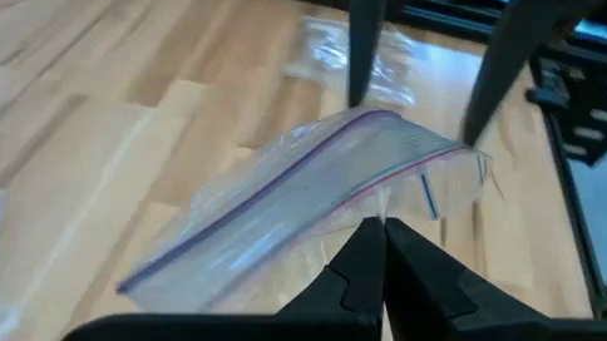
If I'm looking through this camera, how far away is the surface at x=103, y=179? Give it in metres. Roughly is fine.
0.38 m
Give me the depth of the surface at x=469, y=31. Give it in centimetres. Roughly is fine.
59 cm
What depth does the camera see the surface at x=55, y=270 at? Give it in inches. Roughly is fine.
13 in
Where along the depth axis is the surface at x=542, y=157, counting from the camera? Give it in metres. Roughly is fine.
0.46 m
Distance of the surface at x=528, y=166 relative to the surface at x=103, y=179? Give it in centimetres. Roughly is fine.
44 cm
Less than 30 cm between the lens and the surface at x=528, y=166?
no
